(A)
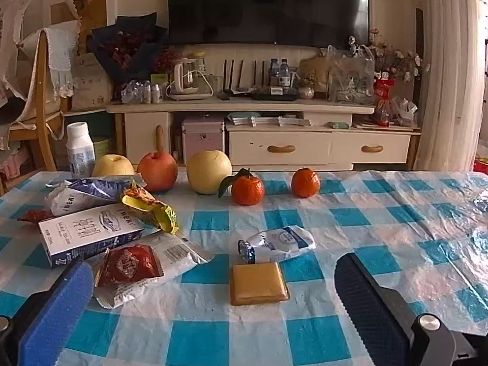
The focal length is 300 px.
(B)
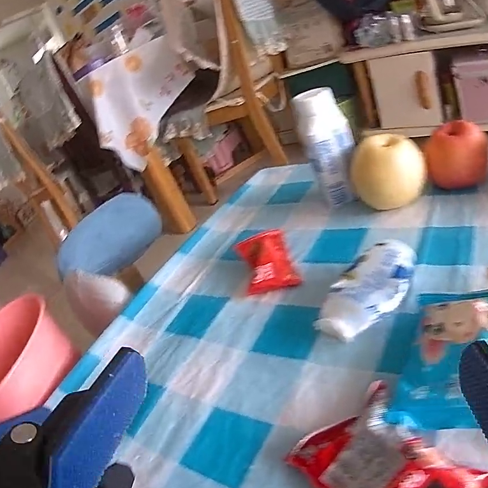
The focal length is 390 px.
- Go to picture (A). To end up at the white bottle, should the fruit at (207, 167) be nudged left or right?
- Left.
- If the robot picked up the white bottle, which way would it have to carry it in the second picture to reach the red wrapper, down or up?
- Down.
